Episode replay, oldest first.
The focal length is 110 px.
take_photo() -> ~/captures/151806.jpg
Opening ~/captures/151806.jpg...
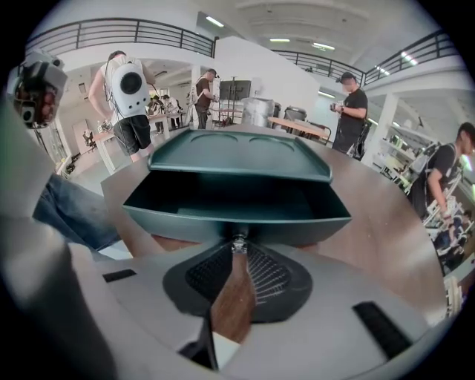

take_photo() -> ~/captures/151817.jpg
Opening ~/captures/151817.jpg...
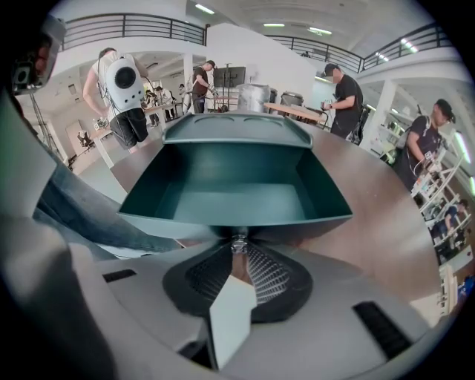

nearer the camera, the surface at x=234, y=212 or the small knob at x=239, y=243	the small knob at x=239, y=243
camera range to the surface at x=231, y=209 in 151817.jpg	15.6 cm
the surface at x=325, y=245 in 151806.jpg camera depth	12.3 cm
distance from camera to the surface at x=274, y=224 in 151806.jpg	10.0 cm
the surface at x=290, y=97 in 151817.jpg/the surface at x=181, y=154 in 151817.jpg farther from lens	the surface at x=290, y=97 in 151817.jpg
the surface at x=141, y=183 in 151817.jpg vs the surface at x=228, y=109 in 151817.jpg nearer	the surface at x=141, y=183 in 151817.jpg
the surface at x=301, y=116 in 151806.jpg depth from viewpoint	235.2 cm
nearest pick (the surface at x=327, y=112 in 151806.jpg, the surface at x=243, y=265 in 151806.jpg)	the surface at x=243, y=265 in 151806.jpg
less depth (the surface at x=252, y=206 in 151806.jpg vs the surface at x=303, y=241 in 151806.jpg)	the surface at x=303, y=241 in 151806.jpg
